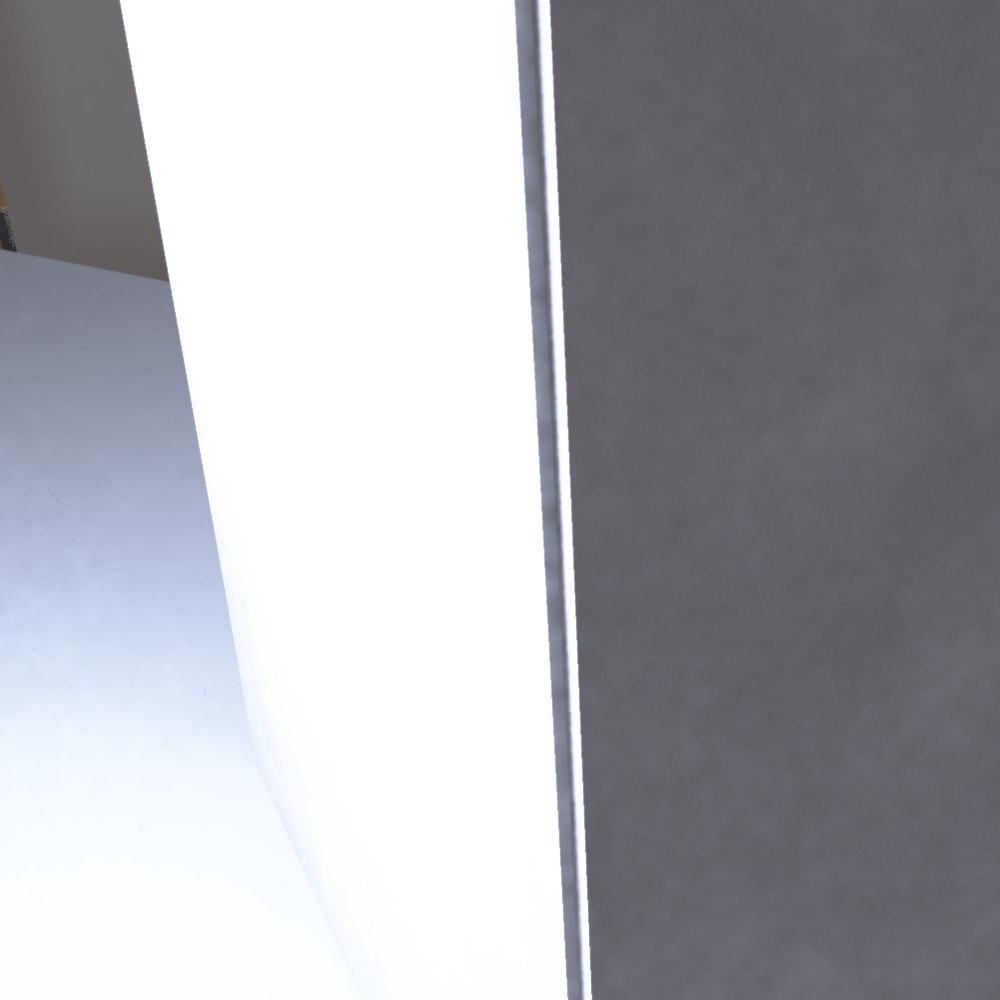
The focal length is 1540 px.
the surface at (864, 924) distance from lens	430 millimetres.
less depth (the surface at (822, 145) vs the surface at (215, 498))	The surface at (822, 145).
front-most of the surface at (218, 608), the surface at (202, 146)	The surface at (202, 146).
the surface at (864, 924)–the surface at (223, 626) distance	664 millimetres.
